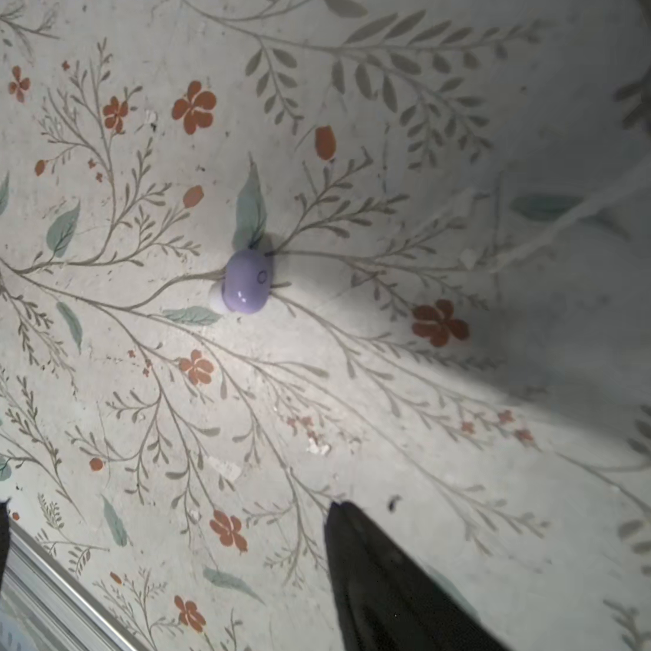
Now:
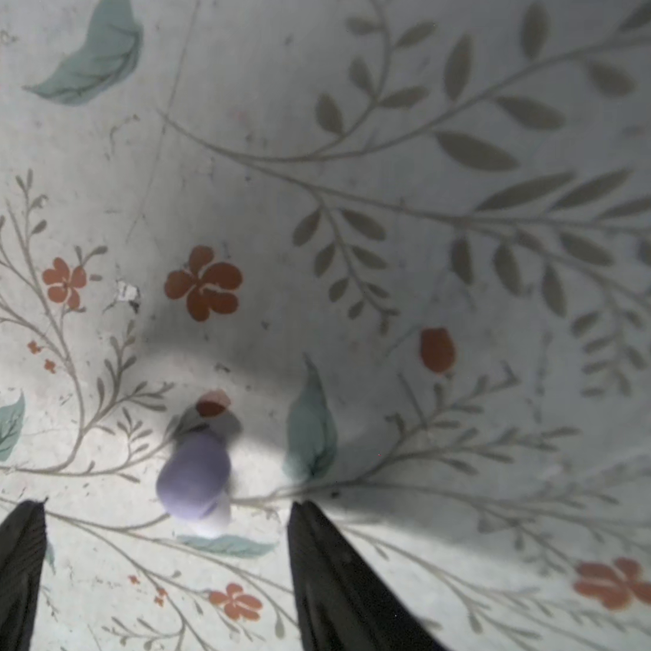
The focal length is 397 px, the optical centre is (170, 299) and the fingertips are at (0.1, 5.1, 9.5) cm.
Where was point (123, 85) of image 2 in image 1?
out of view
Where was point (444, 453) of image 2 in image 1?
[329, 222]
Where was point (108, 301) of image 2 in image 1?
[138, 124]
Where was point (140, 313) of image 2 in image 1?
[156, 132]
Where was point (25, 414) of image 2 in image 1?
[79, 216]
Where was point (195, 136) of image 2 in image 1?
[197, 9]
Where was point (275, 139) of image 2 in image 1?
[239, 6]
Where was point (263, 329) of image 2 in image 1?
[226, 137]
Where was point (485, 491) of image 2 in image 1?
[355, 251]
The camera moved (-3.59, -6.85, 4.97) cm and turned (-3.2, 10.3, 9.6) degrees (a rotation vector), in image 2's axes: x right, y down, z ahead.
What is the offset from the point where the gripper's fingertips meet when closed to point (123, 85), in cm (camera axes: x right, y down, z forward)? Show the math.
Same point in image 1: out of view, so can't triangulate
Estimated depth ≈ 8.1 cm
Right of the camera ≈ -1.0 cm
Down from the camera ≈ -4.0 cm
From the fingertips = (right, down, depth) - fingertips = (-1.0, -4.0, 8.1) - (0.1, 5.1, 9.5) = (-1.1, -9.1, -1.4) cm
Would the fingertips close on that exact spot? no
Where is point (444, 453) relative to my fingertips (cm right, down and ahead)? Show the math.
Same point in image 1: (329, 222)
Lens distortion: small
With the camera's turn undone = (329, 222) rotated by (3.2, -10.3, -9.6) degrees = (237, 184)
Parallax in y = 184 - 453 = -269 px
Pixels from centre = 184 - 299 = -115 px
Depth = (focal length · move down - pixels from centre · move ahead) / parallax = (397 · (-6.85) - (-115) · 4.97) / (-269) = (-2719.45 - (-571.55)) / (-269) = -2147.9 / (-269) = 8.0 cm
Right of the camera ≈ 5.5 cm
Down from the camera ≈ 2.9 cm
From the fingertips = (right, down, depth) - fingertips = (5.5, 2.9, 8.0) - (0.1, 5.1, 9.5) = (5.4, -2.2, -1.5) cm
Would the fingertips close on that exact spot? no
